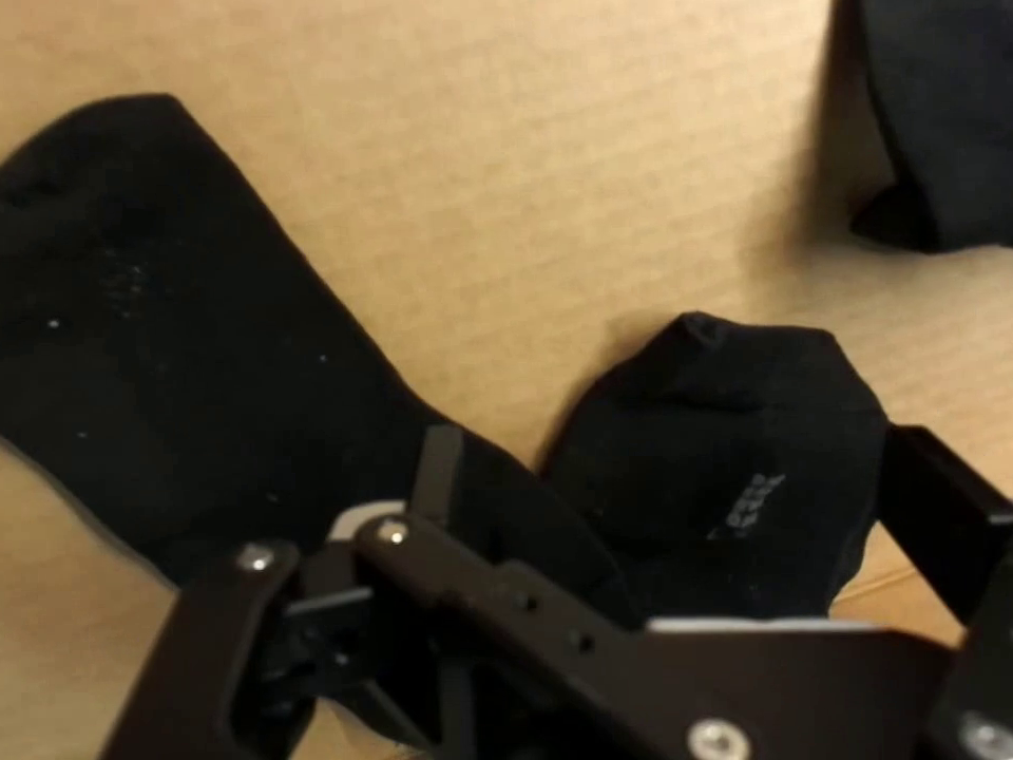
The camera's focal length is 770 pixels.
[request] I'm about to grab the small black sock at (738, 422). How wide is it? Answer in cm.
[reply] 8 centimetres
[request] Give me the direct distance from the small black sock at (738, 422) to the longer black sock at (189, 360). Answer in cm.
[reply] 13 centimetres
